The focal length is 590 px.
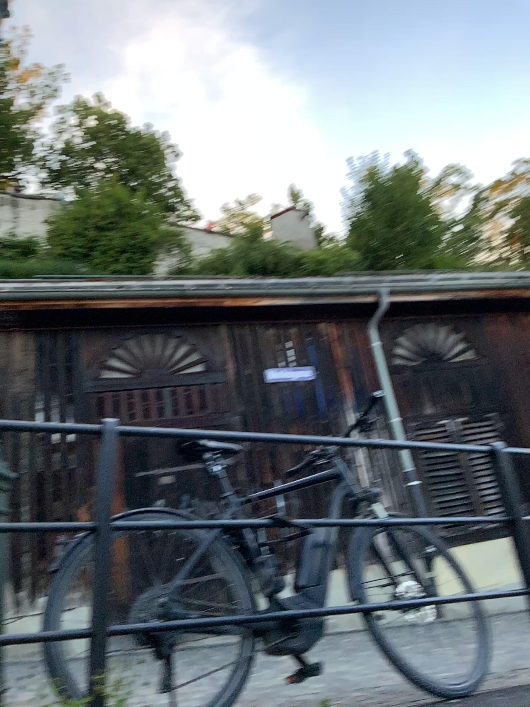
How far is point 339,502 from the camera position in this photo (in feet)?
8.28

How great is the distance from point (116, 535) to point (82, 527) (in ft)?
0.59

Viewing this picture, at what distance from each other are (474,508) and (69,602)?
5.83 ft

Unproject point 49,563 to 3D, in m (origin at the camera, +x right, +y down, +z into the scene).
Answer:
(-0.64, 0.65, 1.76)

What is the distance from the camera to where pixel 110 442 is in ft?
6.47

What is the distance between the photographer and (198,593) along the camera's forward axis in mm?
2018

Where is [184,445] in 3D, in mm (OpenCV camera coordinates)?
(-324, 405, 2416)

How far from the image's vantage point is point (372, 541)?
7.62 ft

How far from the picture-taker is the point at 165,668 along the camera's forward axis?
179 cm

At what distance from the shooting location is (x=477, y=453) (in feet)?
9.22

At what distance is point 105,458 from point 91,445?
6cm

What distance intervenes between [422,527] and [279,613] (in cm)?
70

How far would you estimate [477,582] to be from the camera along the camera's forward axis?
8.52 ft

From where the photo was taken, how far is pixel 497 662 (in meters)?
2.47

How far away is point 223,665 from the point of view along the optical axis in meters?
1.97

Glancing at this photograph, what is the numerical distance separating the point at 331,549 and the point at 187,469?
659 mm

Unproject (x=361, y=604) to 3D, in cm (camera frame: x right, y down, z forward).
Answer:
(37, 98, 224)
